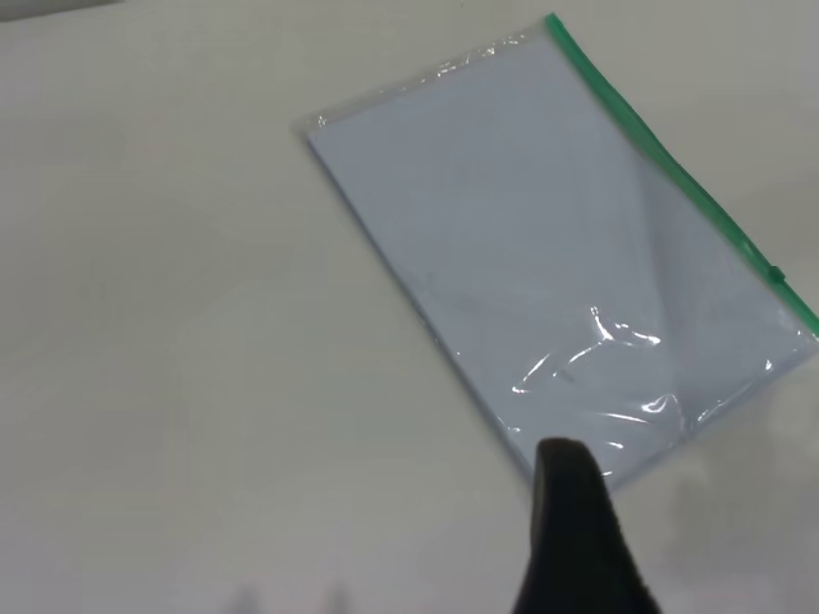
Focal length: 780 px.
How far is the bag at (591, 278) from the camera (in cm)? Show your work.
Actual size ≈ 31.0 cm
Edges: (444, 64), (697, 432)
Apparent size = √((697 - 444)² + (432 - 64)²) = 447 px
Distance = focal length · actual size / apparent size = 780 · 31.0 / 447 = 54.1 cm
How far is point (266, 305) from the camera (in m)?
0.481
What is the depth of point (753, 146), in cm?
60.0
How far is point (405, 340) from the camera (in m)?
0.493
